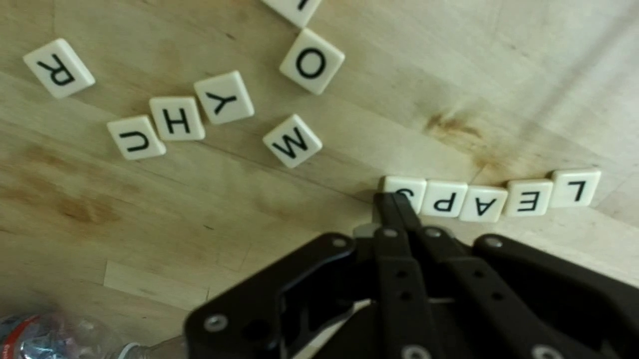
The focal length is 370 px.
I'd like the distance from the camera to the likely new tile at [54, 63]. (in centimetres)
Roughly 14.0 cm.
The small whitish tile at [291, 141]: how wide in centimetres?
I'd estimate 1.9 cm.
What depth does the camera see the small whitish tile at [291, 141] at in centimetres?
I'd say 15.5 cm.
